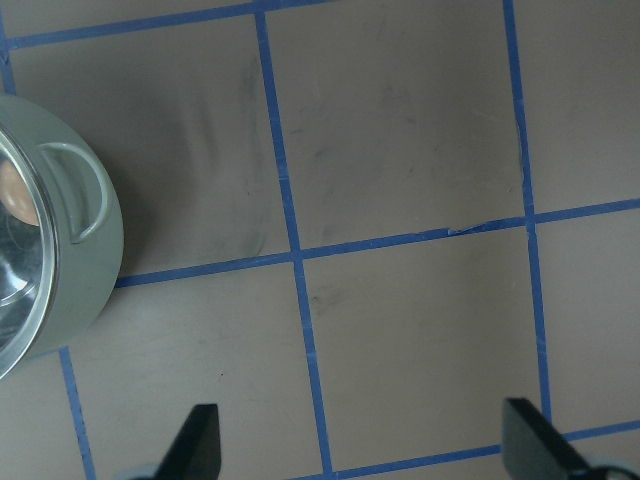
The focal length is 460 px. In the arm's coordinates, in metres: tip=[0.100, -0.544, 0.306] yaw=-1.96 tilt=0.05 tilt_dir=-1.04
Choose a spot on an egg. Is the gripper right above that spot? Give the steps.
Egg: at (16, 199)
Going straight down, the gripper lands at: (326, 281)
Gap right in the picture ≈ -0.249 m
Gap up in the picture ≈ 0.082 m
Picture right, in the arm's axes = (cos(yaw), sin(yaw)) = (cos(-1.96), sin(-1.96)) = (-0.379, -0.925)
Picture up, in the arm's axes = (-sin(yaw), cos(yaw)) = (0.925, -0.379)
Move = gap right × picture right + gap up × picture up = -0.249 × (-0.379, -0.925) + 0.082 × (0.925, -0.379) = (0.170, 0.199) m
Target = tip + move = (0.100, -0.544) + (0.170, 0.199) = (0.270, -0.345) m
Length of the move = √(0.170² + 0.199²) = 0.262 m
Lined up (within 0.02 m)? 0.262 ≥ 0.02, so no
